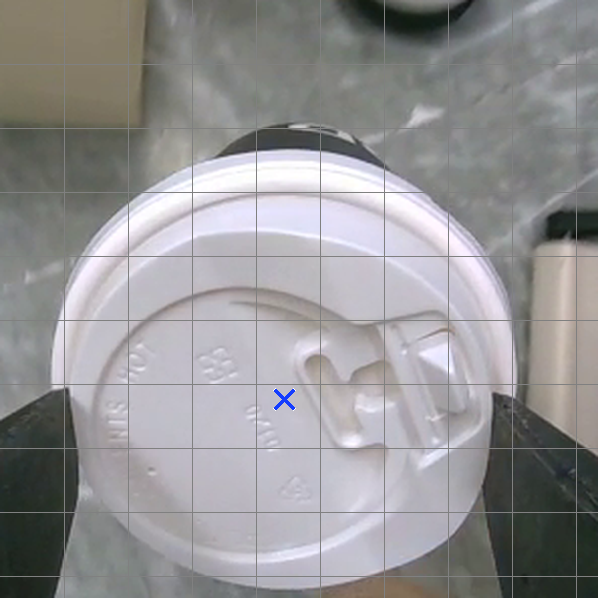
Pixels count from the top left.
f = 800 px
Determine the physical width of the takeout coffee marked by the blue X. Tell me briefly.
Close to 8.3cm.

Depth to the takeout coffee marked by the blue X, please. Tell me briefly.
Close to 13.8cm.

